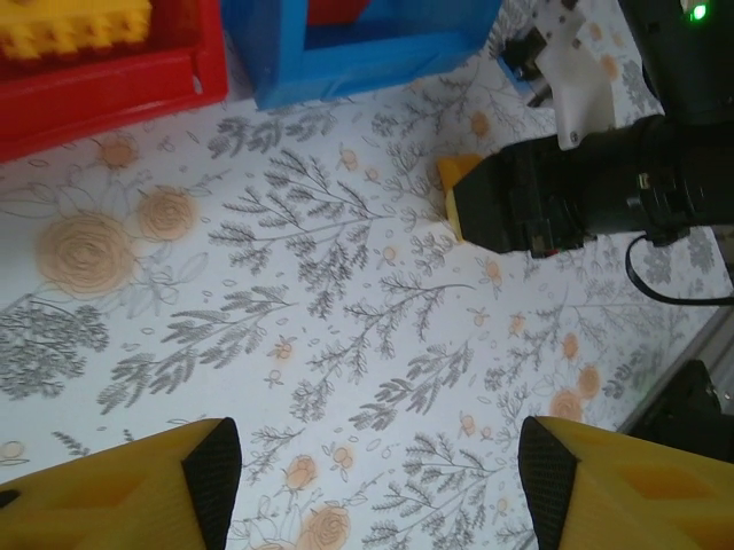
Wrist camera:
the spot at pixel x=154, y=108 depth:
20.8 cm
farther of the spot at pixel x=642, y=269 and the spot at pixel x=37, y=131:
The spot at pixel x=642, y=269
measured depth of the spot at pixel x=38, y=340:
20.1 cm
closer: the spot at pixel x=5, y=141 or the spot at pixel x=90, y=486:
The spot at pixel x=90, y=486
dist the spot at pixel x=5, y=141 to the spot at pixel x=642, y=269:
50.8 cm
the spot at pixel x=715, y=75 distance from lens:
16.0 cm
